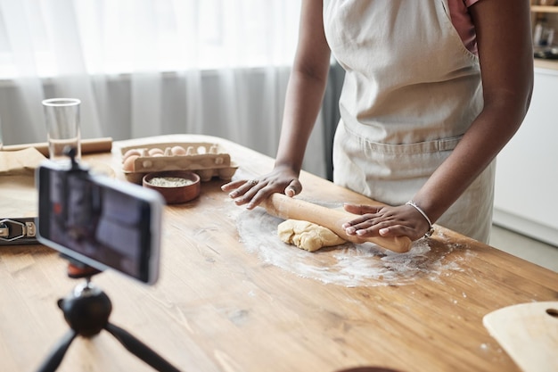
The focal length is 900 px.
Tell me the actual length of the silver bracelet. (in meters) Digits only.
0.07
What does the egg carton measure lengthwise, in meters? Digits only.
0.23
Which of the two, the rolling pin at (328, 219) or the egg carton, is further from the camera?
egg carton
